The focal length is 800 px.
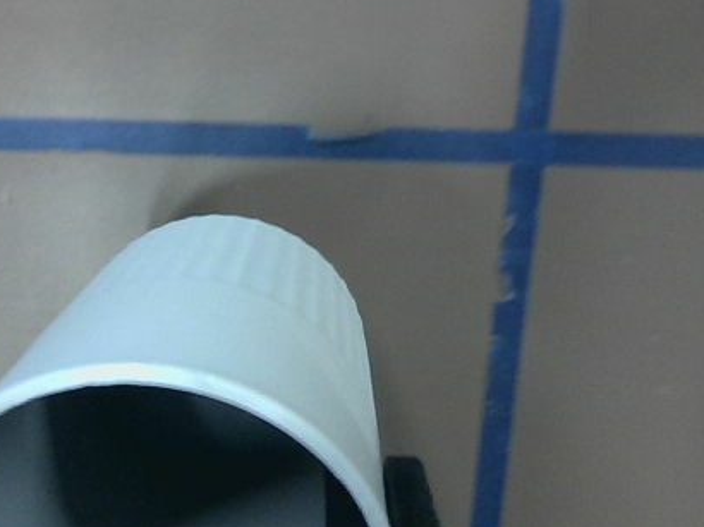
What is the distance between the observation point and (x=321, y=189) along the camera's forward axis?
23.7cm

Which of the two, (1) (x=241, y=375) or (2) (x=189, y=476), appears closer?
(1) (x=241, y=375)

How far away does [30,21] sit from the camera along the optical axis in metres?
0.223

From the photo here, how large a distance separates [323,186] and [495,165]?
0.051 metres

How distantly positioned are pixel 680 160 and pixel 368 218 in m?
0.091

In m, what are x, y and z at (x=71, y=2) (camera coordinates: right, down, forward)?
(-0.081, -0.075, 0.222)

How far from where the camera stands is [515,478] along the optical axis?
0.265 meters

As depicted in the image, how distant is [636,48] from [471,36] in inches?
1.81

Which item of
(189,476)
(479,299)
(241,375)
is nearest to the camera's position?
(241,375)

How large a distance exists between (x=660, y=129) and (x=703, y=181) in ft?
0.066

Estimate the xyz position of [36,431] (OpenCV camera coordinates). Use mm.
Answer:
(-72, 38, 180)

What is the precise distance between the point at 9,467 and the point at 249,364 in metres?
0.072

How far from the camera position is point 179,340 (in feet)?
0.417

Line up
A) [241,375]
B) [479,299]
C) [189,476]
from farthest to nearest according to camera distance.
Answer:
[479,299] > [189,476] > [241,375]

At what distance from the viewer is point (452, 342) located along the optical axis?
0.251 meters

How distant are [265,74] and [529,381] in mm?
125

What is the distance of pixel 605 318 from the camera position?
0.815 ft

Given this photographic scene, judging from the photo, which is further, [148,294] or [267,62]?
[267,62]

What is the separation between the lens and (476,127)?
0.231 m

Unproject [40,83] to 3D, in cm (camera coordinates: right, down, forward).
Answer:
(-9.2, -5.3, 22.9)

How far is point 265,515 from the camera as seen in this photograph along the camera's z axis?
0.201 meters

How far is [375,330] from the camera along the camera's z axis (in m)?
0.250

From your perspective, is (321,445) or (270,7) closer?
(321,445)
